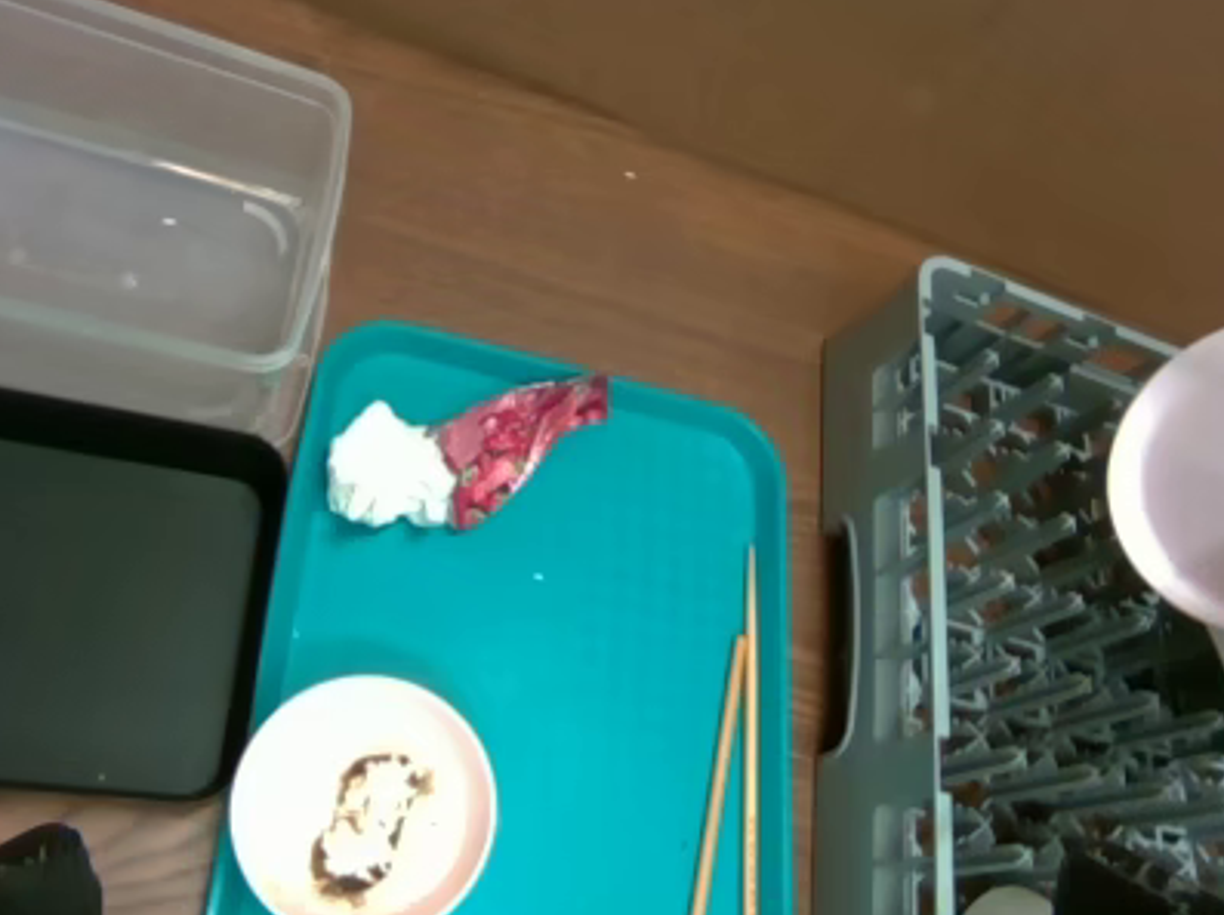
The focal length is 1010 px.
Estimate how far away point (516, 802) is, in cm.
52.9
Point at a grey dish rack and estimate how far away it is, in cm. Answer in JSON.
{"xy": [1018, 750], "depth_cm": 58.7}
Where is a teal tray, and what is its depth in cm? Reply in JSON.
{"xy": [559, 614], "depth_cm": 57.6}
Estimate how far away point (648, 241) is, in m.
0.707
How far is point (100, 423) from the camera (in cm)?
49.8
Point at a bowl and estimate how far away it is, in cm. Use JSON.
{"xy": [362, 719], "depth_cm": 48.8}
